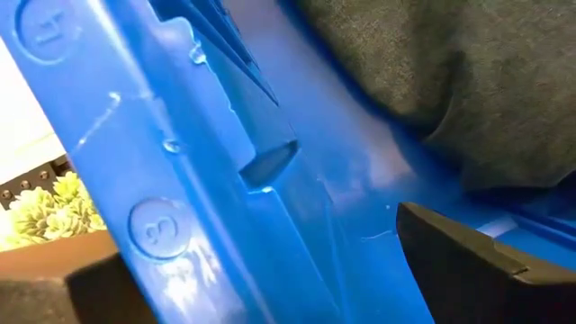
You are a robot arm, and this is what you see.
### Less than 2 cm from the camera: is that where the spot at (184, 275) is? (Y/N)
N

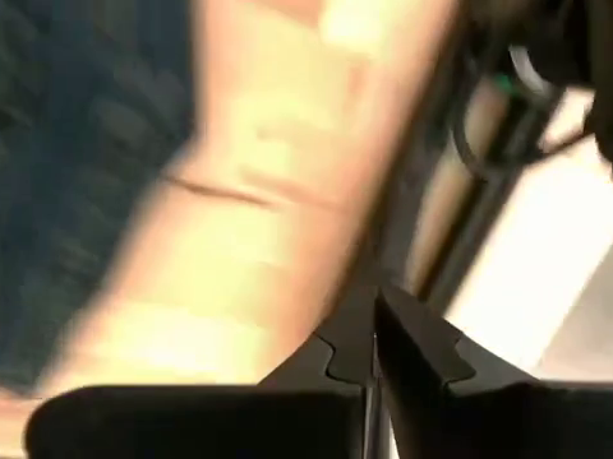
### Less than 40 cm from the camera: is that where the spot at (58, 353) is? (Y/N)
Y

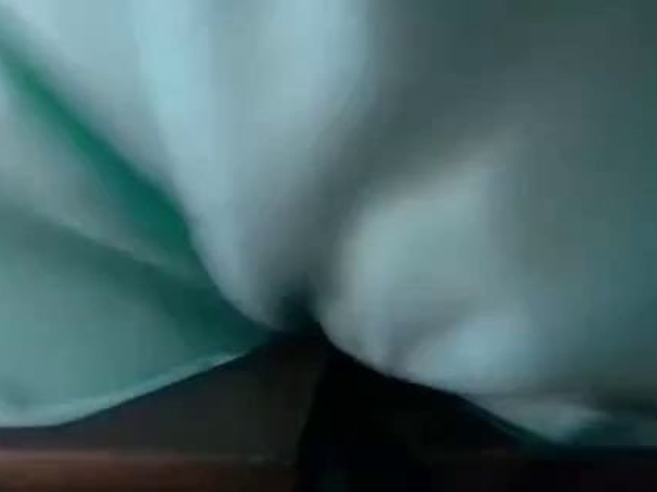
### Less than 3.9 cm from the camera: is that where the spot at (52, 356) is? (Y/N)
N

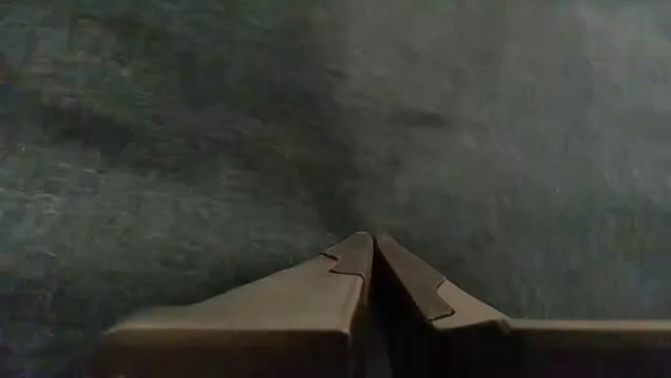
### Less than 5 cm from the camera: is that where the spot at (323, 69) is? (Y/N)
N

